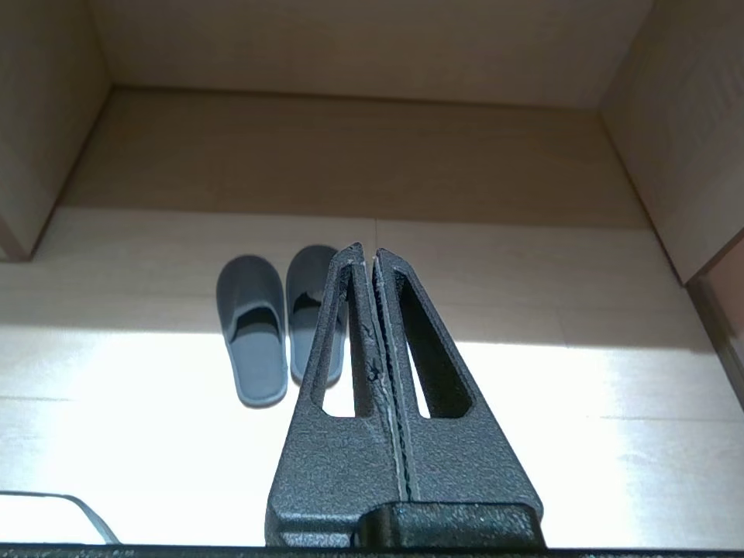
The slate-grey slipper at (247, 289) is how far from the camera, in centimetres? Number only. 78.6
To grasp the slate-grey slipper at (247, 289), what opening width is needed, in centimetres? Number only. 9.6
